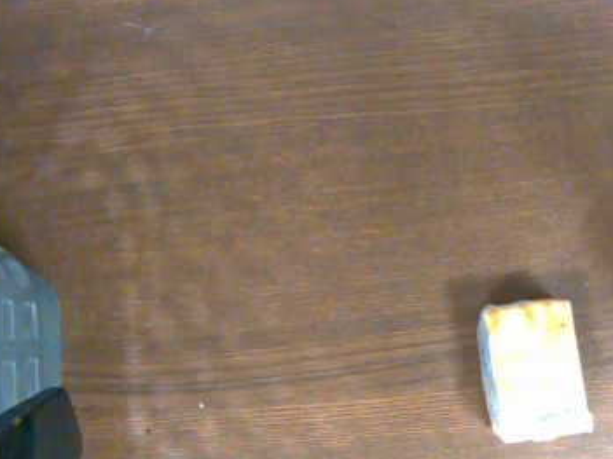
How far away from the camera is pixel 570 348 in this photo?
307 mm

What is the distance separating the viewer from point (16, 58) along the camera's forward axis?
427 millimetres

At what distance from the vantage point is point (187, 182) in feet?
1.282

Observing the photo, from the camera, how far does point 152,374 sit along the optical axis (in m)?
0.374

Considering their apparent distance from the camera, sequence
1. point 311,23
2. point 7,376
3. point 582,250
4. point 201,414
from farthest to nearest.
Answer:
point 311,23 → point 201,414 → point 582,250 → point 7,376

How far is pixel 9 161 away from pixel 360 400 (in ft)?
0.954

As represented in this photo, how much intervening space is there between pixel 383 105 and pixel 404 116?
0.016 meters

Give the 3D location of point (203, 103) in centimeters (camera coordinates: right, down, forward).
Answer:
(-7.0, -8.7, 39.8)

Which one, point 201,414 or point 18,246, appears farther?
point 18,246

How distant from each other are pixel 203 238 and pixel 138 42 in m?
0.151

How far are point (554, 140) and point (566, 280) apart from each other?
0.299ft

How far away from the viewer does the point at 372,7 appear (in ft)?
1.276

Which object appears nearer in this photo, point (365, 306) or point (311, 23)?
point (365, 306)

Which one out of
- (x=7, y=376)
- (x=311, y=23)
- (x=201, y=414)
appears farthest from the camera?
(x=311, y=23)

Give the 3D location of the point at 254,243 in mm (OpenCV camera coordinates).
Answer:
(-33, 9, 377)

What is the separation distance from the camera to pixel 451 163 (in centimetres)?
36.3

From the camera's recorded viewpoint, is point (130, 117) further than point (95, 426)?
Yes

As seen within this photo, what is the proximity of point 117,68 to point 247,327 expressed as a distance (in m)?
0.205

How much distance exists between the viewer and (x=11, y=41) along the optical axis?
1.412 feet

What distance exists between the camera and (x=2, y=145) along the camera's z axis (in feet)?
1.370

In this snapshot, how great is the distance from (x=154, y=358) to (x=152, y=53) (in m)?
0.210

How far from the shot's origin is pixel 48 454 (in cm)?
9.1

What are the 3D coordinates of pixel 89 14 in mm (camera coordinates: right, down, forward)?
(-155, -156, 424)
